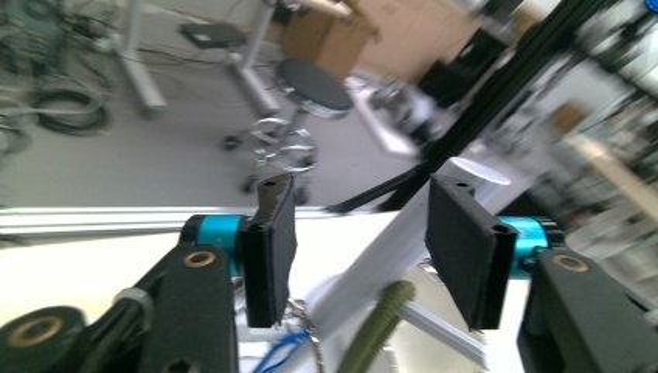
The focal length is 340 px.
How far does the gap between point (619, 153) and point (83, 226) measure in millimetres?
3119

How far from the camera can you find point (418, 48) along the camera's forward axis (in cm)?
306.3

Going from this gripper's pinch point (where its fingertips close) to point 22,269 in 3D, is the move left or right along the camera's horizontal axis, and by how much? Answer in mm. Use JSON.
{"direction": "left", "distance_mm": 253}

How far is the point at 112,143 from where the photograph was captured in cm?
118.8

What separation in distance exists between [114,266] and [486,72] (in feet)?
12.496

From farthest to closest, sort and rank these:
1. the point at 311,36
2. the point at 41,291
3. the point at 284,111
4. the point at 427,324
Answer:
the point at 311,36
the point at 284,111
the point at 41,291
the point at 427,324

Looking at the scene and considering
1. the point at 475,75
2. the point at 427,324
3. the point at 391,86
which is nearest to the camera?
the point at 427,324

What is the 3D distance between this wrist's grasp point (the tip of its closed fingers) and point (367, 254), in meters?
0.041

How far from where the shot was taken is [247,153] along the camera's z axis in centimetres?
150.6

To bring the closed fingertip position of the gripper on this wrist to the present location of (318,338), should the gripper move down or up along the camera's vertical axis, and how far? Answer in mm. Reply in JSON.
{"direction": "down", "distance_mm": 69}

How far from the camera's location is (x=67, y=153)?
1078mm

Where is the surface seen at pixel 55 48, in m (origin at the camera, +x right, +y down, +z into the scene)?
(-0.959, -0.481, 1.169)

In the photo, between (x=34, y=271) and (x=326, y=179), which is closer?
(x=34, y=271)

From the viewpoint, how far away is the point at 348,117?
7.431ft

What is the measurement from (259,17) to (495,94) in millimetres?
1212

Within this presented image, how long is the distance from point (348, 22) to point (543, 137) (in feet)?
11.117

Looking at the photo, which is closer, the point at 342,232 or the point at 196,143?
the point at 342,232

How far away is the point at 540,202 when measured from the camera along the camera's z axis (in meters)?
1.924

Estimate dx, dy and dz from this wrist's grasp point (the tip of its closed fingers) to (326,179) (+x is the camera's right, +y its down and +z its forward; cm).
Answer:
(-2.2, -4.3, 156.2)

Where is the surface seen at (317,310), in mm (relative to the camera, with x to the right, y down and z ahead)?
(-6, 63, 173)

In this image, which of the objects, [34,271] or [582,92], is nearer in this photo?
[34,271]

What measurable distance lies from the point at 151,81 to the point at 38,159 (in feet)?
1.790

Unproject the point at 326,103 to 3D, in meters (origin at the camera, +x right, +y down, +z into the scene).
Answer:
(-0.009, -0.286, 1.161)

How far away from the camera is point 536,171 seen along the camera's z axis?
11.955ft

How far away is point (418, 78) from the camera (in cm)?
334.5

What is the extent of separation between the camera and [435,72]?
309.5 centimetres

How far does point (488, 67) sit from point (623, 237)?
7.376 ft
